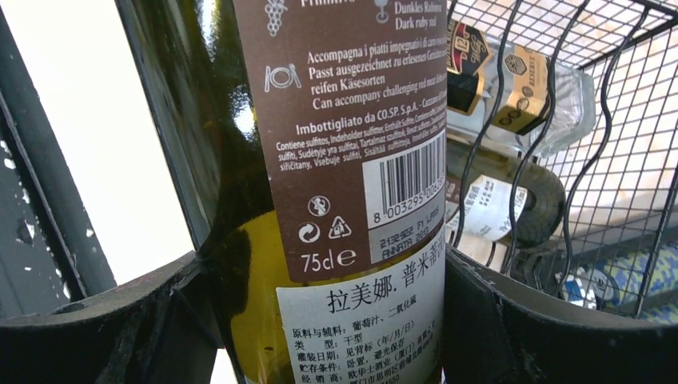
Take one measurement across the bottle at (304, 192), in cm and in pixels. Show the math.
True size ~ 6.7 cm
Edges: (177, 192), (443, 192)
Apparent size = 443 - 177 = 266 px
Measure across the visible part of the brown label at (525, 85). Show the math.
True size ~ 6.5 cm
Edges: (517, 133), (532, 51)
Apparent size = sqrt((532 - 517)**2 + (133 - 51)**2) = 83 px
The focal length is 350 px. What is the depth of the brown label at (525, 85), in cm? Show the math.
Depth = focal length * true size / apparent size = 350 * 6.5 / 83 = 27.4 cm
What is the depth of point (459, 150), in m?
0.27
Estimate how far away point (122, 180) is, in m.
0.32
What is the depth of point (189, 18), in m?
0.06
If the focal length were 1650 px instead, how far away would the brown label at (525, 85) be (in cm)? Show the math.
Depth = focal length * true size / apparent size = 1650 * 6.5 / 83 = 129.2 cm
